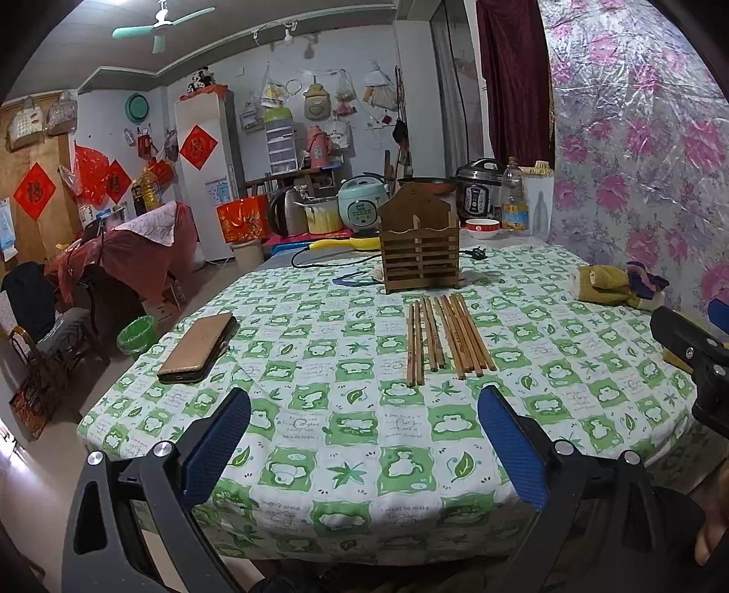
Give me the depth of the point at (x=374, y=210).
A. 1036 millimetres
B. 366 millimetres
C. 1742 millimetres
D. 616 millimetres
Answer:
A
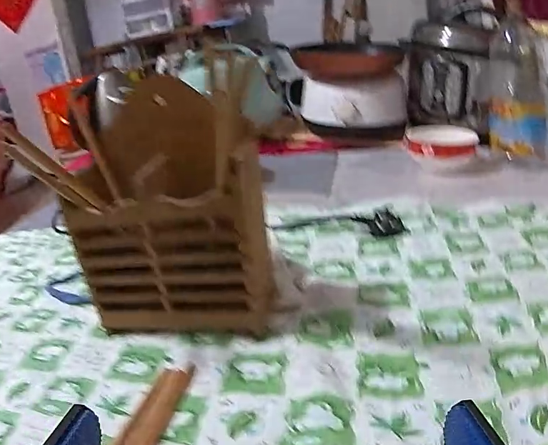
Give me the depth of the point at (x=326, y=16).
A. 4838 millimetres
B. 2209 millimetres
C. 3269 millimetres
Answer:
B
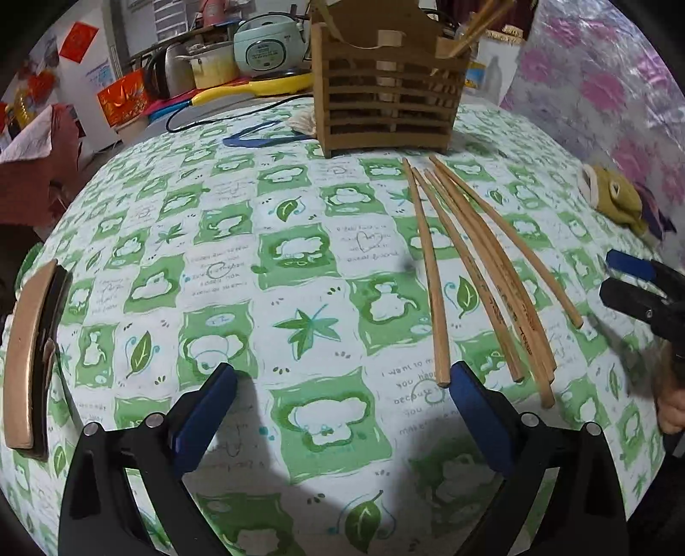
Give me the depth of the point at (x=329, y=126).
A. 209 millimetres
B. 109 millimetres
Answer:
A
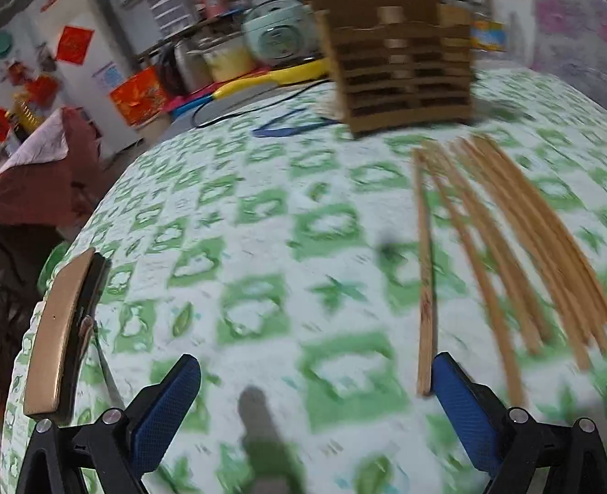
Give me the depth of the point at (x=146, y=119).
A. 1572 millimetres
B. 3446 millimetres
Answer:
A
